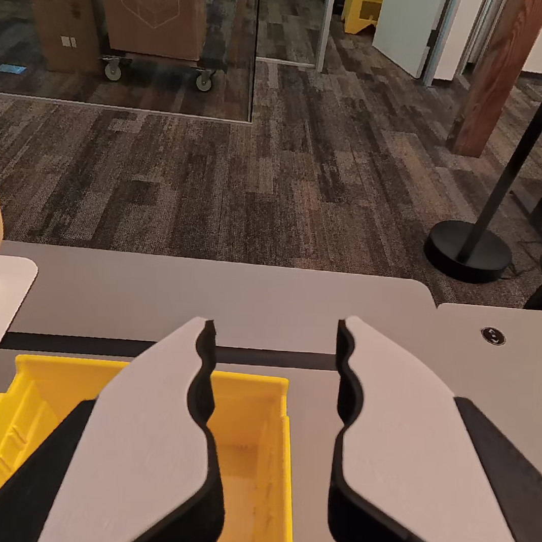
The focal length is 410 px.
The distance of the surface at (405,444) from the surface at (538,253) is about 233.7 cm.
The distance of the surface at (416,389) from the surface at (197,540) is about 5.8 cm.
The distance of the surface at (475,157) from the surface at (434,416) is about 310.3 cm.
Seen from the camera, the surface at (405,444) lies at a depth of 7.5 cm.
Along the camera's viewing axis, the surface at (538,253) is 201.7 cm out.
